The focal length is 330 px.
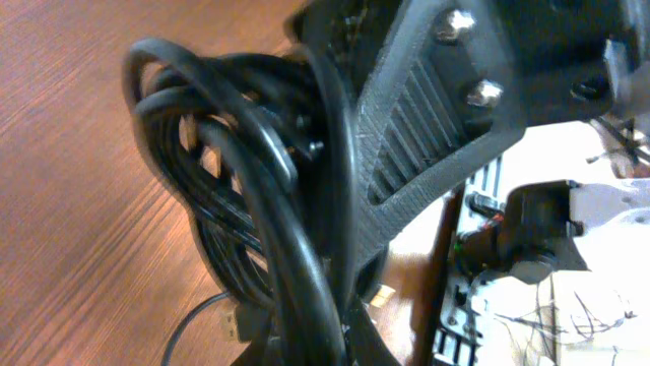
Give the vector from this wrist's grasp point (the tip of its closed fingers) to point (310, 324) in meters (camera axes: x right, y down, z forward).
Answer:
(-0.002, -0.006, -0.031)

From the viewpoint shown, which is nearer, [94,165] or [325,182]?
[325,182]

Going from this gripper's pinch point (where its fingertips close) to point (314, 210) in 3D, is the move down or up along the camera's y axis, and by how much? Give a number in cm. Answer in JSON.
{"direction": "up", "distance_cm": 2.8}

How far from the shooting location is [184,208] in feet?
1.159

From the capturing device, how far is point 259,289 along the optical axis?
11.9 centimetres

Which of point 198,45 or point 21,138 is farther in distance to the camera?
point 198,45

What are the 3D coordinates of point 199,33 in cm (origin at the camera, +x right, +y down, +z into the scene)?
(-17.6, -21.0, 45.7)

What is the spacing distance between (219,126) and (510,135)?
8.3cm

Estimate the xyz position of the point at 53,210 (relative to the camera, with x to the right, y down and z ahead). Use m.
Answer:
(-0.263, 0.026, 0.315)

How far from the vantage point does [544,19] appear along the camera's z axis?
0.291 feet

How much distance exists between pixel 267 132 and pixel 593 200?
12.52 inches

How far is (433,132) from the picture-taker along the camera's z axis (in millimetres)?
86

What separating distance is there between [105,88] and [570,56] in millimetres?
443

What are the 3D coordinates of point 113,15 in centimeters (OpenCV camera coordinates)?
(-27.7, -21.8, 42.5)

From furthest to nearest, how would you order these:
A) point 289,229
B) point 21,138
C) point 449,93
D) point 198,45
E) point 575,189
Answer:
1. point 198,45
2. point 21,138
3. point 575,189
4. point 449,93
5. point 289,229

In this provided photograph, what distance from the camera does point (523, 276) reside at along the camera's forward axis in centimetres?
32.9

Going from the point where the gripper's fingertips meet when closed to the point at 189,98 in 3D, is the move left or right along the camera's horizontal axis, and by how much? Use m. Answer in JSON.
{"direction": "left", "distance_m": 0.030}

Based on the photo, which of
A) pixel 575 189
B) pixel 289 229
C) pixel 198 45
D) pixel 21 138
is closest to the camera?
pixel 289 229

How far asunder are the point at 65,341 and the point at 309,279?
328 mm

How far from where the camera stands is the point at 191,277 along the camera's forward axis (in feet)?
1.082

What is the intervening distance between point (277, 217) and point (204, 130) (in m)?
0.027

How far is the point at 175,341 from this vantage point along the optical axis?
30.4cm

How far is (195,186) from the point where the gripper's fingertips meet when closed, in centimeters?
5.0

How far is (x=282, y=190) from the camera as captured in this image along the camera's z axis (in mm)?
69

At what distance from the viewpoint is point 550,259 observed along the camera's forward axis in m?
0.302

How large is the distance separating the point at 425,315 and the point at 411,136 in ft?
1.198

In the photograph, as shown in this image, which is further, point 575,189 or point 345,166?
point 575,189
